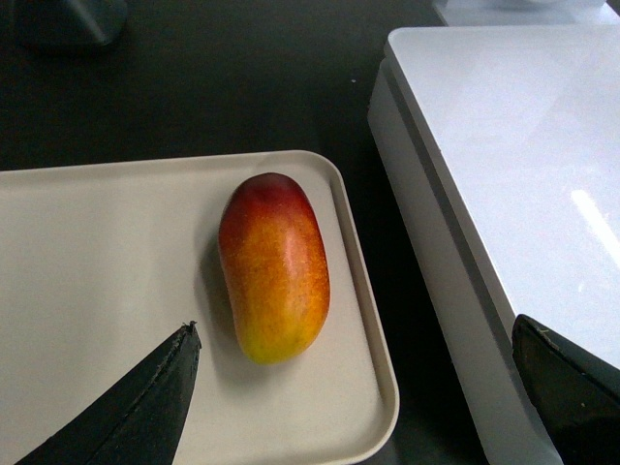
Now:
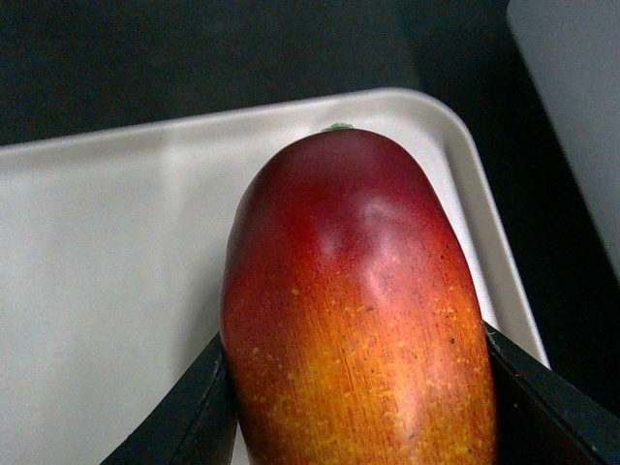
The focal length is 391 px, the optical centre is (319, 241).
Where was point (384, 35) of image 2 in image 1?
[302, 124]
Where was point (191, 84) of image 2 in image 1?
[189, 143]
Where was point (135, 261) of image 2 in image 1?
[148, 228]
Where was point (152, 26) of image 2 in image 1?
[169, 112]
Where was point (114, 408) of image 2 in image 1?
[128, 301]
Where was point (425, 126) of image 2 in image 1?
[318, 168]
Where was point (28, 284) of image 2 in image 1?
[83, 237]
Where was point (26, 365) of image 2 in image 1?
[78, 278]
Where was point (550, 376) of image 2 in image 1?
on the gripper
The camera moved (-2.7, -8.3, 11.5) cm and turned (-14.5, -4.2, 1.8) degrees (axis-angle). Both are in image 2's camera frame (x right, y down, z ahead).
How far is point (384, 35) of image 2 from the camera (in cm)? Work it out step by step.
In image 1: (302, 124)
Lens distortion: small
Corrected for the turn = (302, 124) rotated by (14.5, 4.2, -1.8) degrees = (325, 5)
Shift in x = 325 − 384 = -59 px
Pixels from centre = 325 − 319 = 6 px
Depth = (focal length × move right − pixels from centre × move ahead) / shift = (391 × (-2.7) − 6 × 11.5) / (-59) = (-1055.7 − 69) / (-59) = -1124.7 / (-59) = 19.1 cm
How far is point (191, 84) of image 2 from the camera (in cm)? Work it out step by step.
In image 1: (189, 143)
Lens distortion: small
Corrected for the turn = (189, 143) rotated by (14.5, 4.2, -1.8) degrees = (204, 36)
Shift in y = 36 − 84 = -48 px
Pixels from centre = 36 − 241 = -205 px
Depth = (focal length × move down − pixels from centre × move ahead) / shift = (391 × (-8.3) − (-205) × 11.5) / (-48) = (-3245.3 − (-2357.5)) / (-48) = -887.8 / (-48) = 18.5 cm
